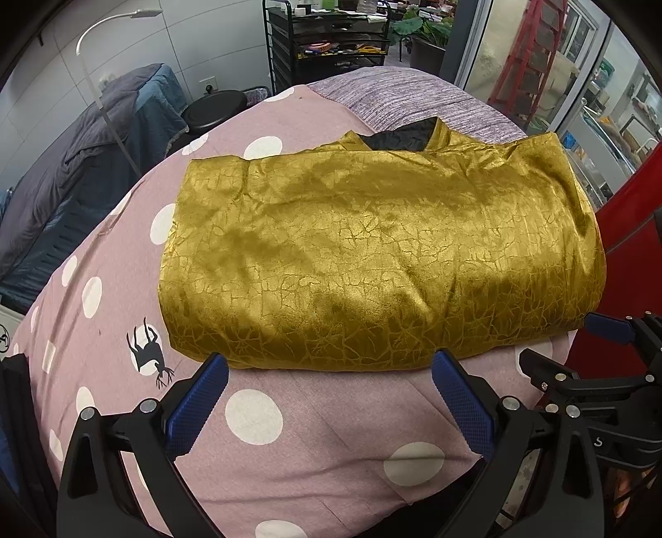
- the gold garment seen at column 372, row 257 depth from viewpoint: 0.190 metres
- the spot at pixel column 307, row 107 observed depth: 0.371 metres
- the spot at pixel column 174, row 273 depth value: 0.211 metres
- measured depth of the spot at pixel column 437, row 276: 0.178 metres
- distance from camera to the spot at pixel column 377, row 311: 0.184 metres
